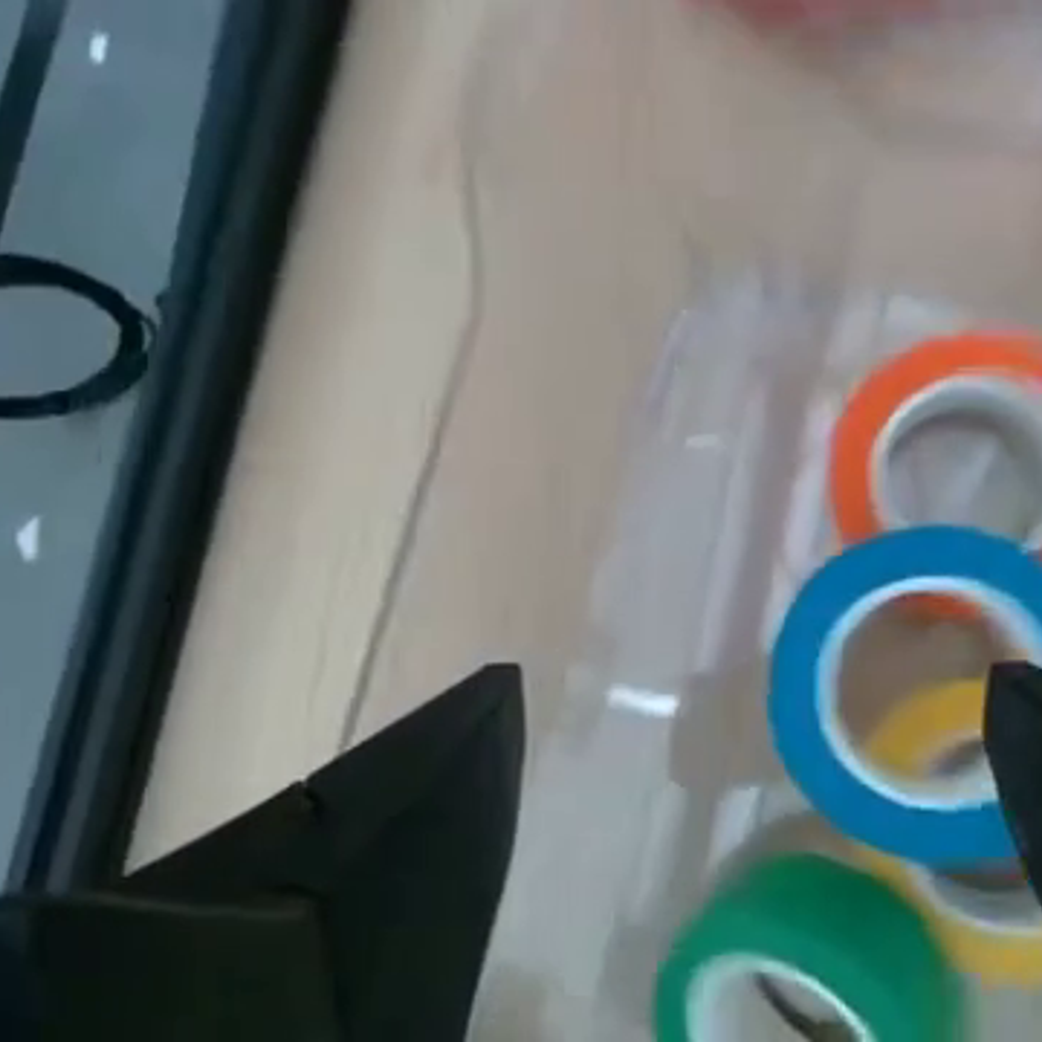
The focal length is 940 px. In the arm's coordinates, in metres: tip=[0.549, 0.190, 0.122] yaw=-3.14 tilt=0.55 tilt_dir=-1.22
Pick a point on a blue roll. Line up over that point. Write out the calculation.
Blue roll: at (803, 696)
Where the gripper would land: (796, 691)
Offset right in the picture ~ 0.001 m
Offset up in the picture ~ -0.001 m
Picture right, in the arm's axes = (cos(yaw), sin(yaw)) = (cos(-3.14), sin(-3.14)) = (-1.000, -0.002)
Picture up, in the arm's axes = (-sin(yaw), cos(yaw)) = (0.002, -1.000)
Move = offset right * picture right + offset up * picture up = 0.001 * (-1.000, -0.002) + (-0.001) * (0.002, -1.000) = (-0.001, 0.001) m
Goal = tip + move = (0.549, 0.190) + (-0.001, 0.001) = (0.548, 0.191) m
Distance to move = sqrt((-0.001)**2 + 0.001**2) = 0.001 m
Already lined up (within 0.02 m)? 0.001 < 0.02, so yes
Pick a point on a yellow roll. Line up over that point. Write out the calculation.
Yellow roll: at (904, 756)
Where the gripper would land: (796, 691)
Offset right in the picture ~ 0.020 m
Offset up in the picture ~ -0.013 m
Picture right, in the arm's axes = (cos(yaw), sin(yaw)) = (cos(-3.14), sin(-3.14)) = (-1.000, -0.002)
Picture up, in the arm's axes = (-sin(yaw), cos(yaw)) = (0.002, -1.000)
Move = offset right * picture right + offset up * picture up = 0.020 * (-1.000, -0.002) + (-0.013) * (0.002, -1.000) = (-0.020, 0.013) m
Goal = tip + move = (0.549, 0.190) + (-0.020, 0.013) = (0.529, 0.203) m
Distance to move = sqrt((-0.020)**2 + 0.013**2) = 0.024 m
Already lined up (within 0.02 m)? 0.024 >= 0.02, so no
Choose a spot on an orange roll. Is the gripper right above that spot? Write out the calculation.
Orange roll: at (976, 360)
Where the gripper would land: (796, 691)
Offset right in the picture ~ 0.039 m
Offset up in the picture ~ 0.071 m
Picture right, in the arm's axes = (cos(yaw), sin(yaw)) = (cos(-3.14), sin(-3.14)) = (-1.000, -0.002)
Picture up, in the arm's axes = (-sin(yaw), cos(yaw)) = (0.002, -1.000)
Move = offset right * picture right + offset up * picture up = 0.039 * (-1.000, -0.002) + 0.071 * (0.002, -1.000) = (-0.039, -0.071) m
Goal = tip + move = (0.549, 0.190) + (-0.039, -0.071) = (0.510, 0.119) m
Distance to move = sqrt((-0.039)**2 + (-0.071)**2) = 0.081 m
Lined up (within 0.02 m)? 0.081 >= 0.02, so no
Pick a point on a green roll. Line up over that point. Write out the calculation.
Green roll: at (803, 913)
Where the gripper would land: (796, 691)
Offset right in the picture ~ 0.000 m
Offset up in the picture ~ -0.043 m
Picture right, in the arm's axes = (cos(yaw), sin(yaw)) = (cos(-3.14), sin(-3.14)) = (-1.000, -0.002)
Picture up, in the arm's axes = (-sin(yaw), cos(yaw)) = (0.002, -1.000)
Move = offset right * picture right + offset up * picture up = 0.000 * (-1.000, -0.002) + (-0.043) * (0.002, -1.000) = (0.000, 0.043) m
Goal = tip + move = (0.549, 0.190) + (0.000, 0.043) = (0.549, 0.233) m
Distance to move = sqrt(0.000**2 + 0.043**2) = 0.043 m
Already lined up (within 0.02 m)? 0.043 >= 0.02, so no
